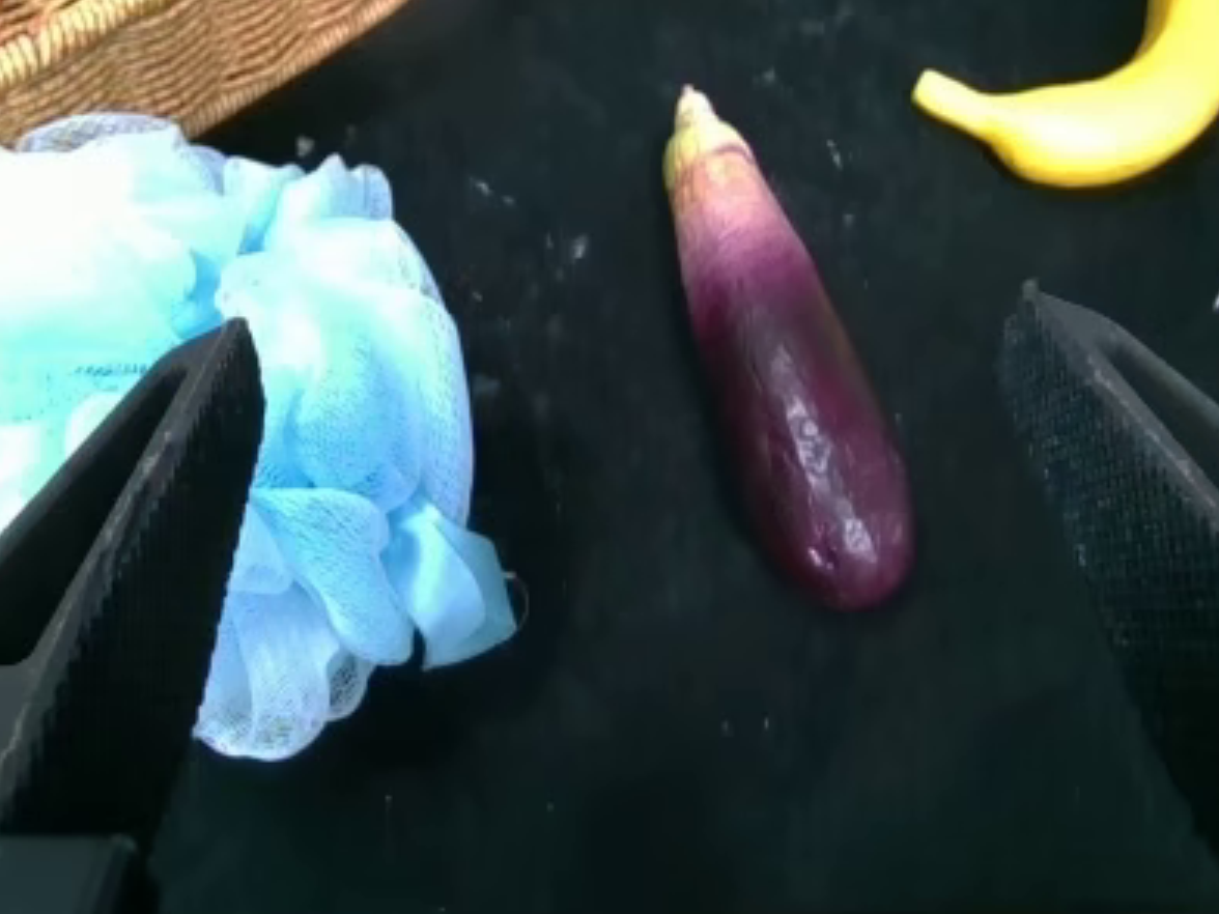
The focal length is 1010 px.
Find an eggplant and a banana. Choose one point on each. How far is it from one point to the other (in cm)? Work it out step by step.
Eggplant: pixel (806, 436), depth ~ 26.4 cm
Banana: pixel (1089, 132), depth ~ 33.5 cm
Gap in the image plane ~ 15.0 cm
Depth gap = 33.5 - 26.4 = 7.1 cm
Straight-line distance = sqrt(gap in the image plane**2 + depth gap**2) = sqrt(15.0**2 + 7.1**2) = 16.6 cm
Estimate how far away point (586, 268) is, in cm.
31.0
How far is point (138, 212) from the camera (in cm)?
18.1
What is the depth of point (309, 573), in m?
0.182
